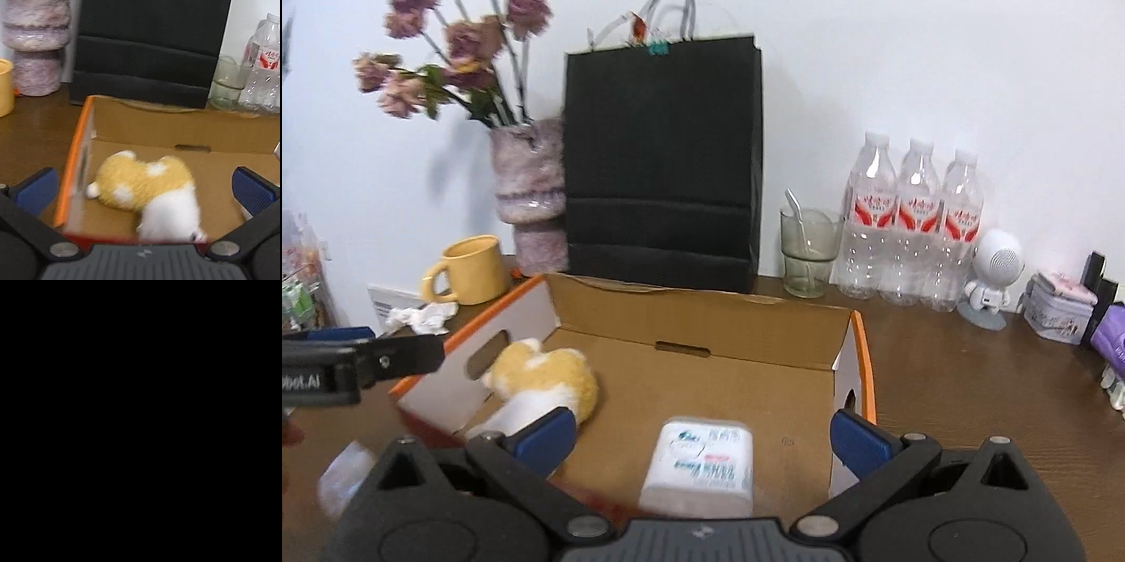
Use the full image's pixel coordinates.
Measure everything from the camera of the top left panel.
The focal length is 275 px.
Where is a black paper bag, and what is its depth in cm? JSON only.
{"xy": [154, 18], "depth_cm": 45.2}
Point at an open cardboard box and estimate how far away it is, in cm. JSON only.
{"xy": [184, 128], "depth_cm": 40.4}
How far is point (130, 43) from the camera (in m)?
0.466
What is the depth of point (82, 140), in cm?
29.3
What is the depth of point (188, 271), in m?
0.051
